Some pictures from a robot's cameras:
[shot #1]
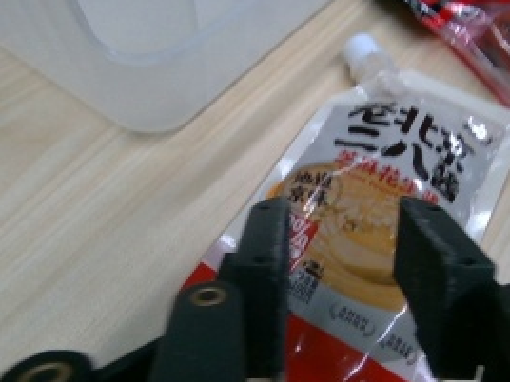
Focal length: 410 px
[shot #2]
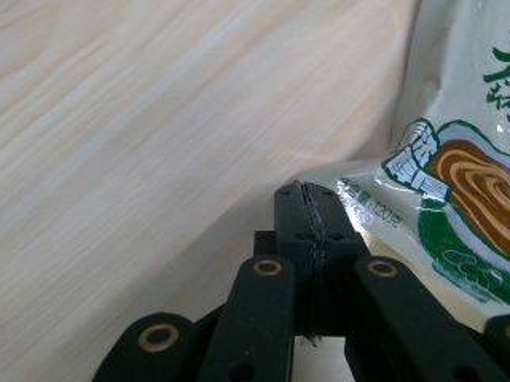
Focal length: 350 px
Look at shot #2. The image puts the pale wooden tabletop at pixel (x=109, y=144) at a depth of 12.1 cm.
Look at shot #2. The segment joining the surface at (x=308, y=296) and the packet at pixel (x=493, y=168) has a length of 9.2 cm.
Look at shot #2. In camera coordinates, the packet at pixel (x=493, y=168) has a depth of 12.1 cm.
